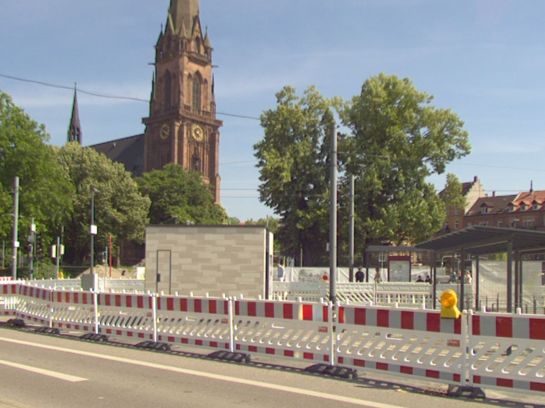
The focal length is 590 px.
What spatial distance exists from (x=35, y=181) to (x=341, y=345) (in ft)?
177

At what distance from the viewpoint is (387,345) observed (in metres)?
13.9

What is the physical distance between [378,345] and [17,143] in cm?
5347

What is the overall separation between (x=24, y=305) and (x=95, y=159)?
57225 millimetres

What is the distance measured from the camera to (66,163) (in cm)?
6793

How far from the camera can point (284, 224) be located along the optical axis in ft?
199

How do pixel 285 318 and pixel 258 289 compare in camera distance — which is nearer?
pixel 285 318

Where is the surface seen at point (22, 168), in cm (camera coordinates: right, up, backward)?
(-2538, 351, -5973)

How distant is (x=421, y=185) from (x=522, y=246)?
144 ft

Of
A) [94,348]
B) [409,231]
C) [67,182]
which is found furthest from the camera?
[67,182]

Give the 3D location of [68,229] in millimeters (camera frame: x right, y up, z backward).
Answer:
(-24691, -2993, -70755)

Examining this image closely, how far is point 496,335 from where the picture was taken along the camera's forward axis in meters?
7.30

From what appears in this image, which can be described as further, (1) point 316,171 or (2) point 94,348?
(1) point 316,171

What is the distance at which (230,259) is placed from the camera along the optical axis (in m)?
17.6

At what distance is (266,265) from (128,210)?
53.1m

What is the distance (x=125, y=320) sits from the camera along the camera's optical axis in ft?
66.3

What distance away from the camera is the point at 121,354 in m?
11.0

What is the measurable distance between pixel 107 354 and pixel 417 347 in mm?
7124

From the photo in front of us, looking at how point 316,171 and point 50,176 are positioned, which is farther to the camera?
point 50,176

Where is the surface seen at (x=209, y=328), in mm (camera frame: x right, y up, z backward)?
(-1902, -3618, -17379)

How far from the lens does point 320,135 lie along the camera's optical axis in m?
66.7

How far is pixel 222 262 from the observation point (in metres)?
17.6

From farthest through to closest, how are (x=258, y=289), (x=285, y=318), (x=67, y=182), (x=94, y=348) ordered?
(x=67, y=182)
(x=258, y=289)
(x=94, y=348)
(x=285, y=318)
